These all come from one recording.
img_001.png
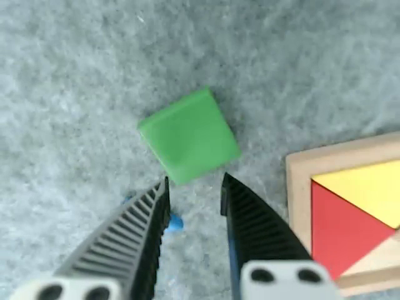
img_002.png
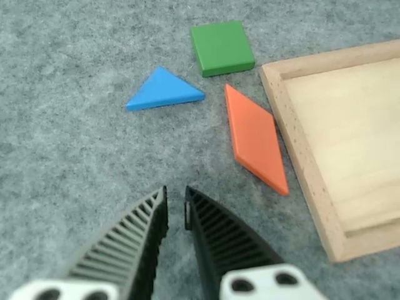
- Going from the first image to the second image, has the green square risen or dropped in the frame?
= risen
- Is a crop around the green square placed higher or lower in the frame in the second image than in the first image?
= higher
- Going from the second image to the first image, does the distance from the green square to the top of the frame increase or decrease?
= increase
